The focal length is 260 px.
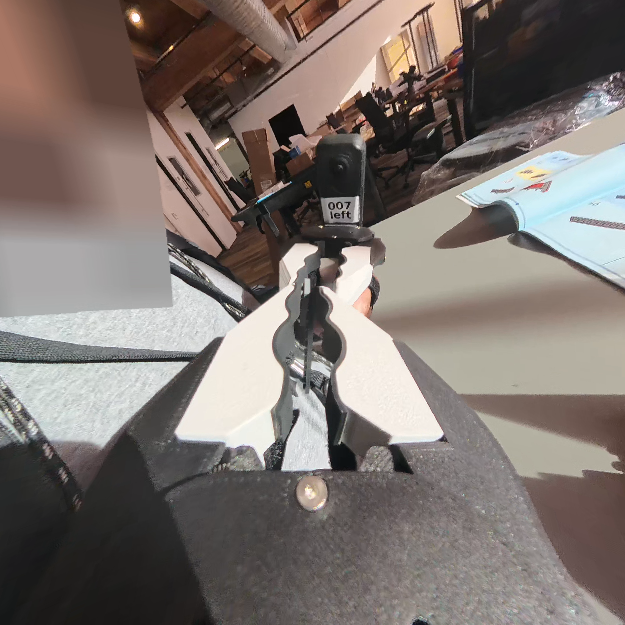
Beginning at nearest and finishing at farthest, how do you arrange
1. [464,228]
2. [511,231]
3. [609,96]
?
1. [511,231]
2. [464,228]
3. [609,96]

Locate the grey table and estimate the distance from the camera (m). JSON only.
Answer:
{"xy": [473, 322], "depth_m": 0.248}

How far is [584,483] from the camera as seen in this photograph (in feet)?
0.455

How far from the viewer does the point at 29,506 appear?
10.0cm

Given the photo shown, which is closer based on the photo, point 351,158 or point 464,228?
point 351,158

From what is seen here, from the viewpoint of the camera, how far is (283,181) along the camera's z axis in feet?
6.654

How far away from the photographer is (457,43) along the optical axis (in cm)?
488.3

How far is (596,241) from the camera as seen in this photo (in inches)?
9.57

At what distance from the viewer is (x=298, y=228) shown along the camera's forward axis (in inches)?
90.31

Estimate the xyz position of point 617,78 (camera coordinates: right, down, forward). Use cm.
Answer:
(88.0, -67.6, 75.8)

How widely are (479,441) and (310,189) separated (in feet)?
6.169

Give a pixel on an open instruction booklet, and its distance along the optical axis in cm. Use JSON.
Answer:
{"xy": [558, 210], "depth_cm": 29.1}

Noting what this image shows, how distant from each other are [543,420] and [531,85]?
4.593 ft

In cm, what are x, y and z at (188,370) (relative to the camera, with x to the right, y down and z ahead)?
(-3.8, 1.8, 8.1)

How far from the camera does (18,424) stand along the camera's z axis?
108 mm

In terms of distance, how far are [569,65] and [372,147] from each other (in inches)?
108.01

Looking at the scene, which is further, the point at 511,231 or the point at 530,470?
the point at 511,231

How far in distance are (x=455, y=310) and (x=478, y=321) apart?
0.027m

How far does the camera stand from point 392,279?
14.48 inches
